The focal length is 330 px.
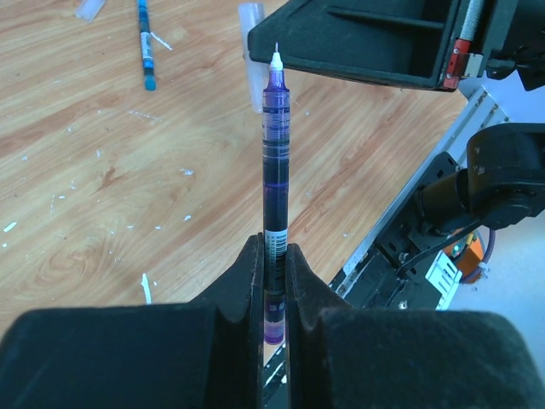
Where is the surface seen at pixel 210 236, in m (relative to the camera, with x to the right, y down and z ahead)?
(-0.059, 0.025, 0.293)

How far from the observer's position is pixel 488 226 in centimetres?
31.9

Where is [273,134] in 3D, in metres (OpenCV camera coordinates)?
(-0.001, -0.025, 0.112)

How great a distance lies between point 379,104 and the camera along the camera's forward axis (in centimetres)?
44.5

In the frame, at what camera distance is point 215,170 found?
1.031 ft

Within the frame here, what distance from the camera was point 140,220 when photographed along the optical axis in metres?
0.273

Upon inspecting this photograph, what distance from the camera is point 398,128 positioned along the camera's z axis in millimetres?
446

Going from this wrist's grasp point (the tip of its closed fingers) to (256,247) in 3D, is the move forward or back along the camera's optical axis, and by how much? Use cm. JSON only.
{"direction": "back", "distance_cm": 1.8}

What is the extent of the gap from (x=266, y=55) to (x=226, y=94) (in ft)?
0.744

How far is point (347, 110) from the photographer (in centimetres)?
41.5

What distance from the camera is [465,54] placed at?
13.8cm

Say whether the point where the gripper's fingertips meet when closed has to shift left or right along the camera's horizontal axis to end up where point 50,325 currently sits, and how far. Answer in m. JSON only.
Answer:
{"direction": "left", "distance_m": 0.022}

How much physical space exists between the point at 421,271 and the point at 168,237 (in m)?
0.278

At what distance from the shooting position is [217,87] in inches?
13.59

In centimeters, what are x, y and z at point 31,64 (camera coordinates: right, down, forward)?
(-20.5, -12.0, 27.5)

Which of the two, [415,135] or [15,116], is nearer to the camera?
[15,116]

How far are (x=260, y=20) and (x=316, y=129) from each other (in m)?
0.254

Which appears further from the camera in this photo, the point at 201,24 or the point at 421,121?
the point at 421,121

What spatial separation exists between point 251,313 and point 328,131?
34.2 cm

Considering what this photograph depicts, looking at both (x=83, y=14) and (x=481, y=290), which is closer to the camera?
(x=83, y=14)

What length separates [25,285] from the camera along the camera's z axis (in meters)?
0.227

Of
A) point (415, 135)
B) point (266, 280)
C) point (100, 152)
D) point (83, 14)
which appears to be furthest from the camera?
point (415, 135)

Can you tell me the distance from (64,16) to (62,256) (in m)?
0.220

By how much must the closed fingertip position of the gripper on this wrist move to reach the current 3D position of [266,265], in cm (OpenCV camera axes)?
(-0.3, 0.1, -3.8)

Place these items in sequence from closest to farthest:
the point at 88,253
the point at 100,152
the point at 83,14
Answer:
the point at 88,253, the point at 100,152, the point at 83,14

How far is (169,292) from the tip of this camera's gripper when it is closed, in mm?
152

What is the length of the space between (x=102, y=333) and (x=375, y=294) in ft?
1.134
